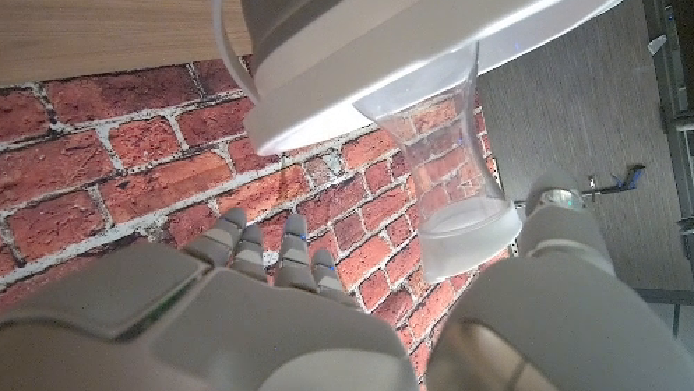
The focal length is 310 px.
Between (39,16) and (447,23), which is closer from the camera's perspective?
(447,23)

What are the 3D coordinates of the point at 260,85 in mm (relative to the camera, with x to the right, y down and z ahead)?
(-50, -58, 183)

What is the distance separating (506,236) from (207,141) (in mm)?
482

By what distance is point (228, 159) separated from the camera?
0.545 metres

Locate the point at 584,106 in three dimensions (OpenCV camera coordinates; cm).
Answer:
(124.2, -42.4, 163.4)

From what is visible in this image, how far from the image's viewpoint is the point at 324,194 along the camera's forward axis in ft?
2.117

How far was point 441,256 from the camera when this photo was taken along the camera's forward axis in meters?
0.207

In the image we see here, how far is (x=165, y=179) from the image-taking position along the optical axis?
19.10 inches

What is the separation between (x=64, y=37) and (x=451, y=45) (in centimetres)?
42.9

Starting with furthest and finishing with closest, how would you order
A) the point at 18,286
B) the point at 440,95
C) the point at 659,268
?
the point at 659,268 → the point at 18,286 → the point at 440,95

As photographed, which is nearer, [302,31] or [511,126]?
[302,31]

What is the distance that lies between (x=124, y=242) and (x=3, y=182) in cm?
13.8

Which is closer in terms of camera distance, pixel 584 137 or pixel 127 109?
pixel 127 109

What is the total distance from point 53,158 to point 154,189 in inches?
4.52

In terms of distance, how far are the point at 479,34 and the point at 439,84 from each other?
0.171ft

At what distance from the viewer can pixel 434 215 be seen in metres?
0.209

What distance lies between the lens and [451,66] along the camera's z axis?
0.537 feet

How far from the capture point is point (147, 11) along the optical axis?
1.204 ft

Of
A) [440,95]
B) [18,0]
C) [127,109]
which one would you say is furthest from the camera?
[127,109]

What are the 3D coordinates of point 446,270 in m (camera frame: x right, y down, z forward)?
(0.067, 0.047, 0.206)

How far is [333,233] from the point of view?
64.2 centimetres

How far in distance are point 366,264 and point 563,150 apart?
1618 mm

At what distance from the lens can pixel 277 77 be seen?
0.166 metres
